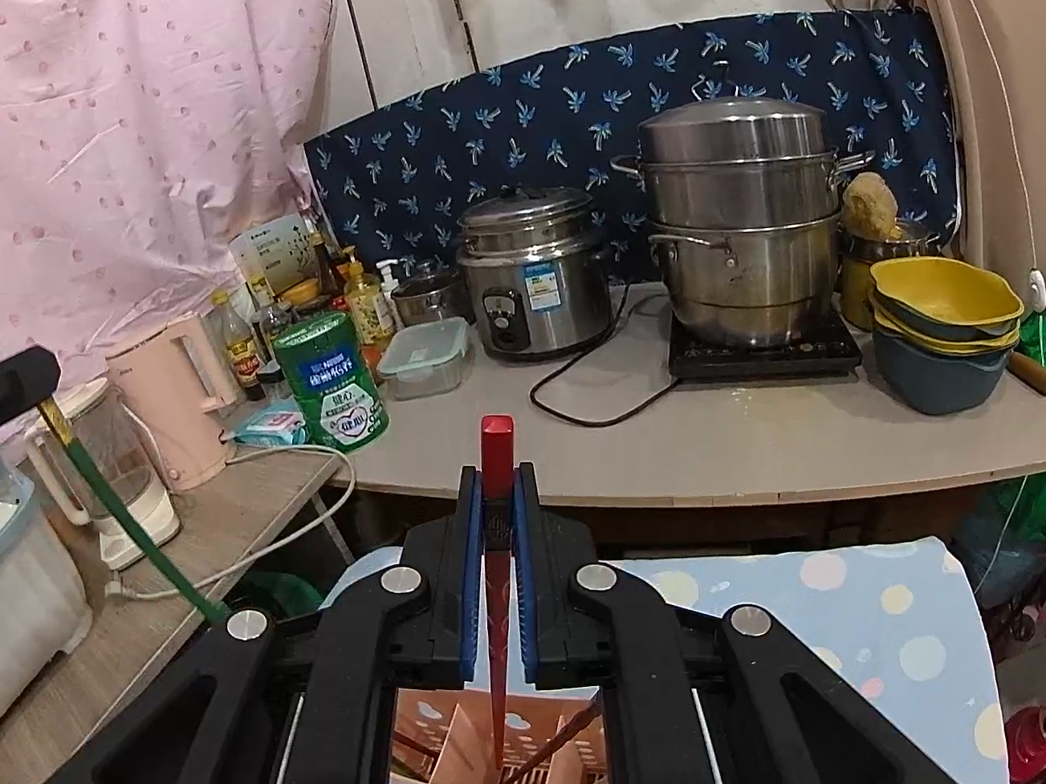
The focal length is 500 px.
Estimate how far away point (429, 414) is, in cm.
77.0
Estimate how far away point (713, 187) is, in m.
0.538
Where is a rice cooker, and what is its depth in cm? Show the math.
Location: (533, 249)
Edge pixels: (469, 289), (608, 250)
Apparent size = √((608 − 469)² + (289 − 250)²) = 144 px
Physical size ≈ 23.8 cm
Distance from the camera = focal length × physical size / apparent size = 500 × 23.8 / 144 = 82.6 cm
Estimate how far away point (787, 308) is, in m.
0.575
